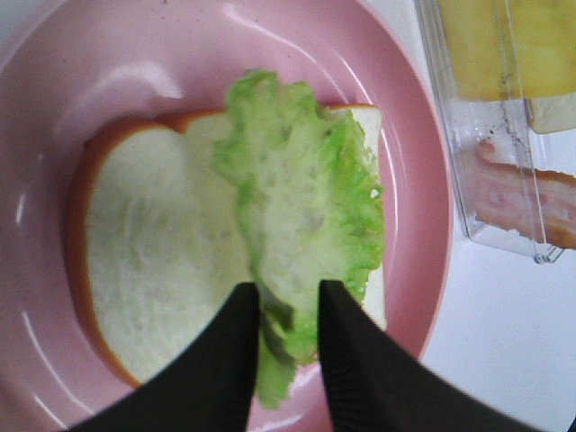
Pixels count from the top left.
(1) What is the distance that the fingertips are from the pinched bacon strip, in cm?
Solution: 19.2 centimetres
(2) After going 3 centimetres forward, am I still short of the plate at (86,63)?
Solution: yes
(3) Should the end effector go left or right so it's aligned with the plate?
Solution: left
